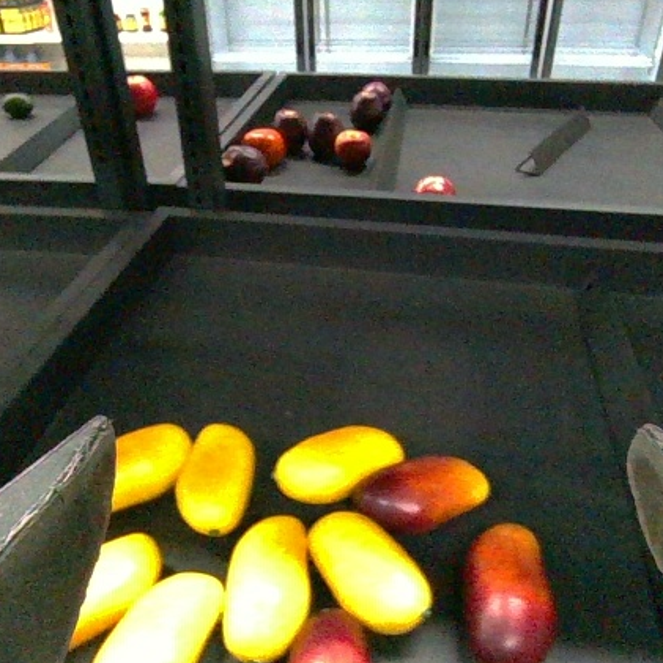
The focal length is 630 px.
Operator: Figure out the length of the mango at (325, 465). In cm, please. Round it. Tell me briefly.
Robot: My estimate is 11 cm.
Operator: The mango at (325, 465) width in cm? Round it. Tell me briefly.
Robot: Approximately 6 cm.
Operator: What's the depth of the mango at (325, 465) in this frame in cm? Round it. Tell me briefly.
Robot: The depth is 54 cm.
